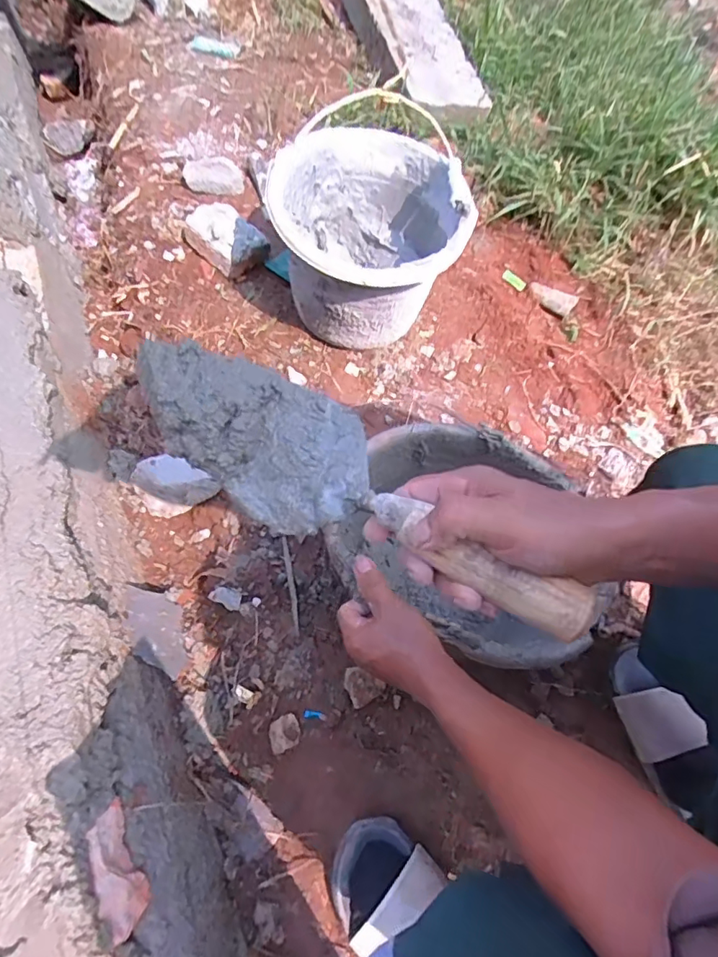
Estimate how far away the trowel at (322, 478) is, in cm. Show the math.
Endpoints: (159, 432), (592, 591)
True size ≈ 28.1 cm
Apparent size = √((592 - 159)² + (591 - 432)²) = 461 px
Focal length ≈ 530 px
Depth = focal length · true size / apparent size = 530 · 28.1 / 461 = 32.3 cm
